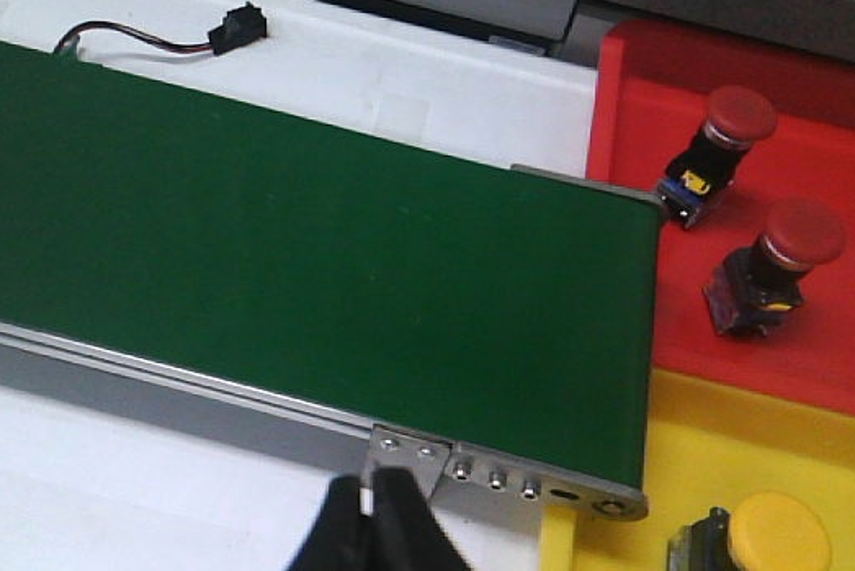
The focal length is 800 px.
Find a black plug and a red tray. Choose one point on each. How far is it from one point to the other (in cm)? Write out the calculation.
Black plug: at (244, 25), depth ≈ 51.9 cm
Red tray: at (829, 151), depth ≈ 52.1 cm
Difference in the image plane ≈ 38.4 cm
Depth difference = 52.1 − 51.9 = 0.2 cm
Total distance = √(difference in the image plane² + depth difference²) = √(38.4² + 0.2²) = 38.4 cm
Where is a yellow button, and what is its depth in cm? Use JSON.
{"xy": [778, 539], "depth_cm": 30.5}
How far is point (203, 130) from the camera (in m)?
0.393
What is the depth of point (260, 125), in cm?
39.7
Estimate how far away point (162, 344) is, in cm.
33.3
